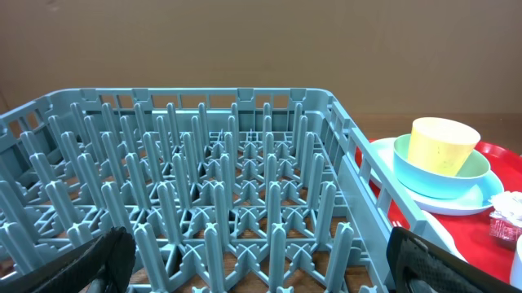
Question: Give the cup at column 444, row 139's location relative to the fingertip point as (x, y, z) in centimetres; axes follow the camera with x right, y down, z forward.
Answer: (23.3, -4.3, 23.7)

